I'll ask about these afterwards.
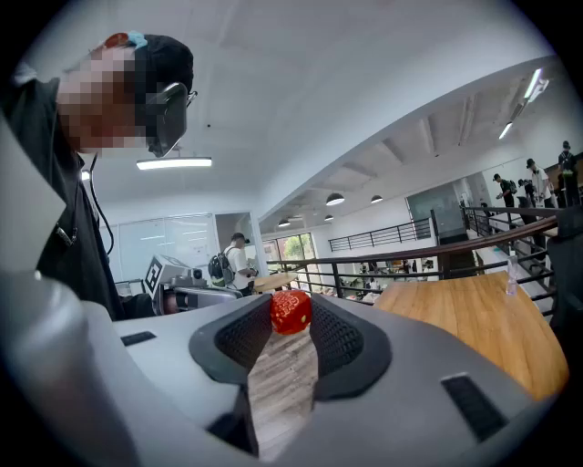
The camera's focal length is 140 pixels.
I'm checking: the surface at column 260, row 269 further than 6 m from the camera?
No.
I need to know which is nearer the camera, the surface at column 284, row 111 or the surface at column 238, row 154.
The surface at column 284, row 111.
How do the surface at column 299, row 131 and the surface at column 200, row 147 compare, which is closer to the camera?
The surface at column 299, row 131.
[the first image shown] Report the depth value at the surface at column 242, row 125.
Roughly 1.88 m.
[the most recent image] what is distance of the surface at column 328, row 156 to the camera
Roughly 1.35 m.
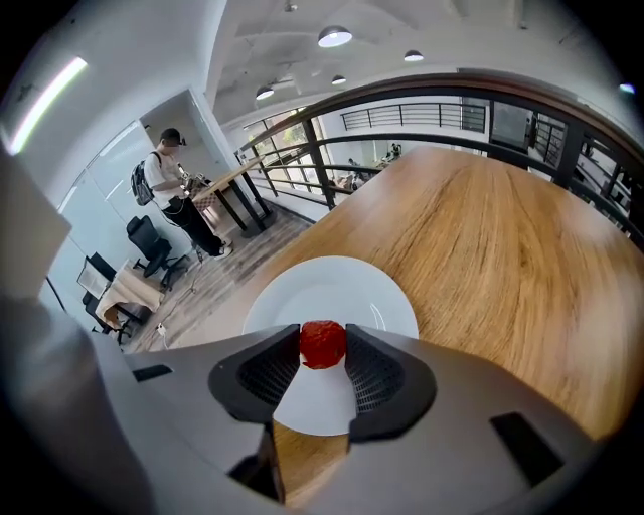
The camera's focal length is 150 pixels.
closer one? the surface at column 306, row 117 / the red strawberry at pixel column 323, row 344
The red strawberry at pixel column 323, row 344.
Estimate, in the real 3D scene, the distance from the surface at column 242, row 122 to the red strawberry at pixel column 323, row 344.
Roughly 5.41 m.
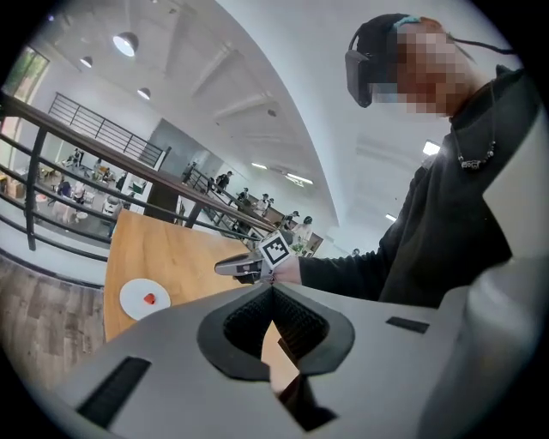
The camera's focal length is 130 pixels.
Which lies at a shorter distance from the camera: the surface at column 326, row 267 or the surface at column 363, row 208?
The surface at column 326, row 267.
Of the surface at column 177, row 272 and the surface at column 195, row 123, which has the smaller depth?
The surface at column 177, row 272.
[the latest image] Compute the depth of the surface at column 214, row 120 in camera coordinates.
Roughly 3.95 m.
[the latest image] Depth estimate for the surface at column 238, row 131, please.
Roughly 4.05 m.
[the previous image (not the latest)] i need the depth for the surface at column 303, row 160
Roughly 4.97 m.
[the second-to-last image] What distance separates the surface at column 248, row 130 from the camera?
Roughly 3.47 m.
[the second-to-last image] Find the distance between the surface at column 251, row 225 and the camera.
Roughly 1.81 m.
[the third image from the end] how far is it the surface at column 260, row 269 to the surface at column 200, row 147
Roughly 2.71 m.
